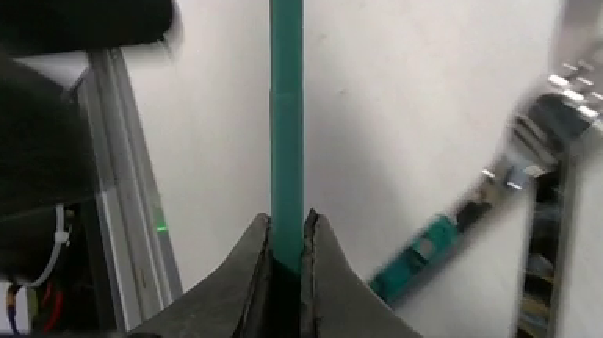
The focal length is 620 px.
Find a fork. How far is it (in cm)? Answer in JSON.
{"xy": [581, 102], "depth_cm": 19.1}
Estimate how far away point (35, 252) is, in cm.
37.2
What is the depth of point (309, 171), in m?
0.275
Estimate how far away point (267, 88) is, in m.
0.307
